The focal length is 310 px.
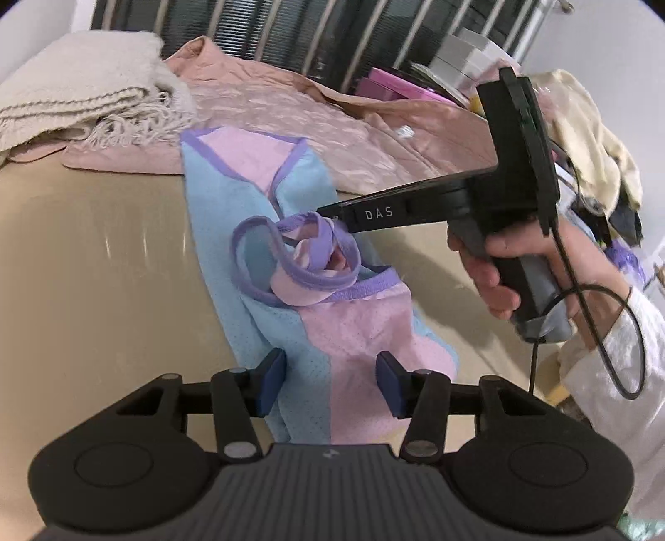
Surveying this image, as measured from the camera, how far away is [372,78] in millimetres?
719

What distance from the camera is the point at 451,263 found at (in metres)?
0.324

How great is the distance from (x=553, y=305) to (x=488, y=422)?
0.140 meters

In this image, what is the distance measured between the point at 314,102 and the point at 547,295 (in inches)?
26.49

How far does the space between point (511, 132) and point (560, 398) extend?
9.44 inches

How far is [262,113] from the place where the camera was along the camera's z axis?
0.464 m

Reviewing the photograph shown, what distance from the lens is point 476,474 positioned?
0.161ft

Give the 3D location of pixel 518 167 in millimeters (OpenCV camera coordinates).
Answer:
(98, -61, 134)

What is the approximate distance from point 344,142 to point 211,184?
0.284m

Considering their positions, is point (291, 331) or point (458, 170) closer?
point (291, 331)

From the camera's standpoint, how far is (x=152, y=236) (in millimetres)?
207

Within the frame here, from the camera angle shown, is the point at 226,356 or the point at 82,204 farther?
the point at 82,204

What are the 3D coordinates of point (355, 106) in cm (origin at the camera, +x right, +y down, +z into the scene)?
(5.3, -39.3, 61.5)

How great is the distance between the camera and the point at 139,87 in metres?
0.248

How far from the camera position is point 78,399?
11.0 centimetres

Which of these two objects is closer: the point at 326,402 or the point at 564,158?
the point at 326,402

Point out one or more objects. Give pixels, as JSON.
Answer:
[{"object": "cream cloth", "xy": [590, 137]}, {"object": "cable", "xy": [624, 333]}]

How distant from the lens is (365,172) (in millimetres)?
399
